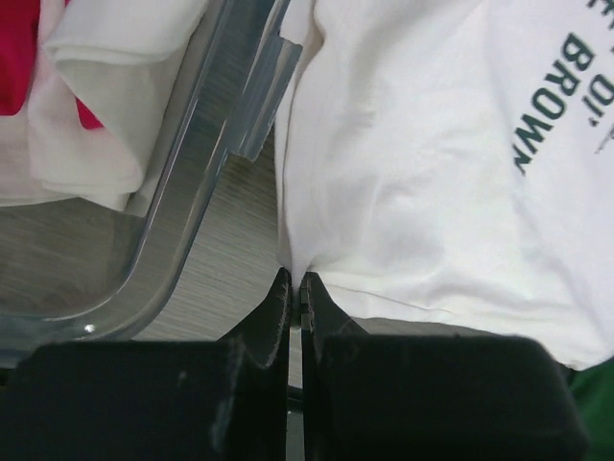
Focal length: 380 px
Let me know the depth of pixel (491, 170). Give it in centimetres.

25.2 cm.

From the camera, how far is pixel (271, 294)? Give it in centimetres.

11.4 cm.

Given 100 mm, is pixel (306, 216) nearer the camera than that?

Nope.

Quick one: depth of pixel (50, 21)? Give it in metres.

0.129 m.

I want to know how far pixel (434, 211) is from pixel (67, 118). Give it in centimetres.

20.6 cm.

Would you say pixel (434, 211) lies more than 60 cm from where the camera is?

Nope.

